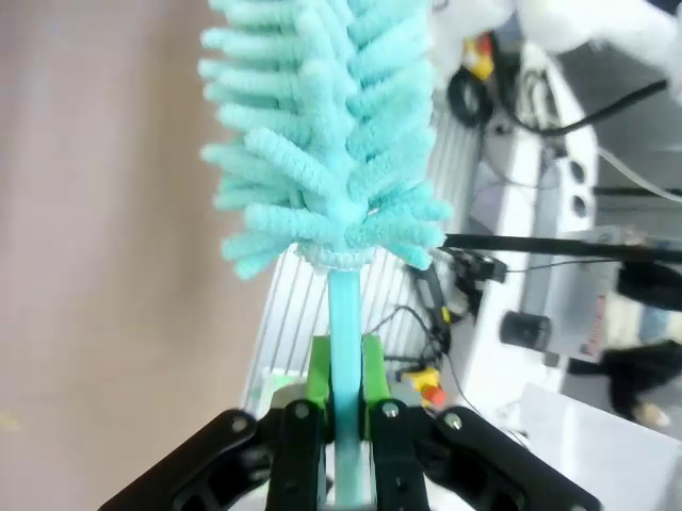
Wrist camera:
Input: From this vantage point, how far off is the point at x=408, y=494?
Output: 0.077 meters
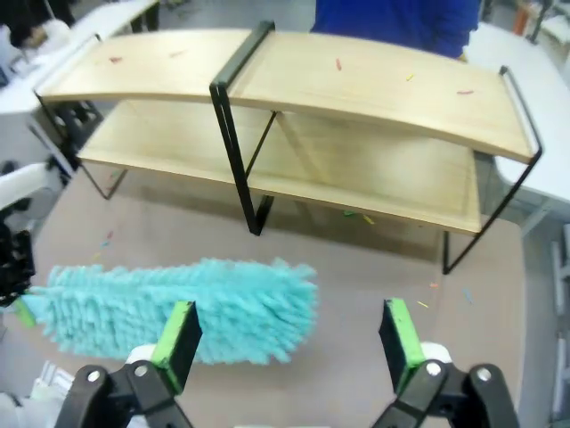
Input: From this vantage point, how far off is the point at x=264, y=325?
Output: 0.270 meters
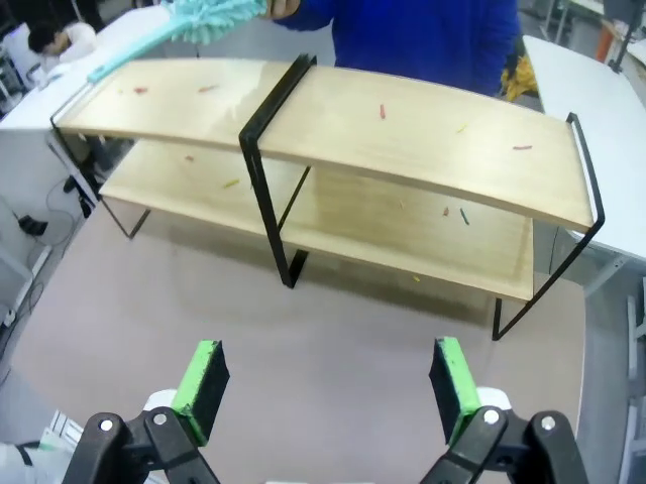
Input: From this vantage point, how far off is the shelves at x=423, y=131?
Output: 0.407 meters
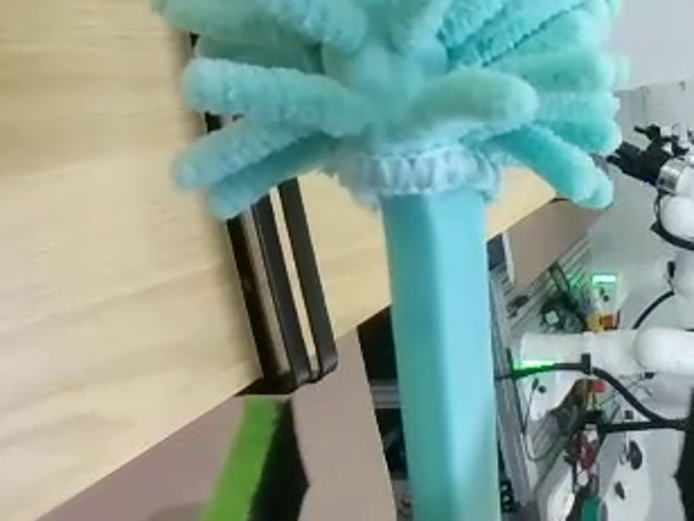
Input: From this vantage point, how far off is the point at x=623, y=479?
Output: 2.484 meters
